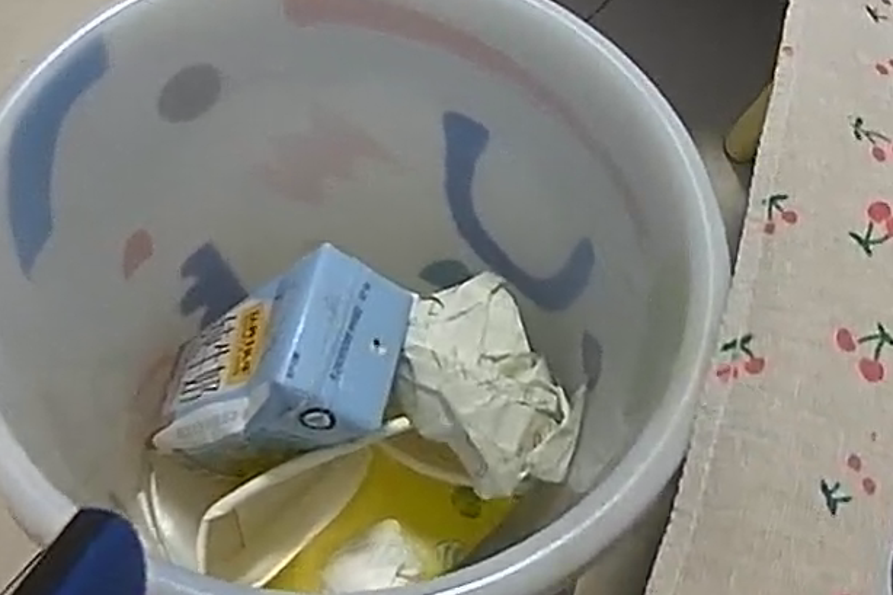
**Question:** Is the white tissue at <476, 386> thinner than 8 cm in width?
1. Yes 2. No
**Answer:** 1. Yes

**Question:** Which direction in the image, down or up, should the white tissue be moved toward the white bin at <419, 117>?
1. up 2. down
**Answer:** 1. up

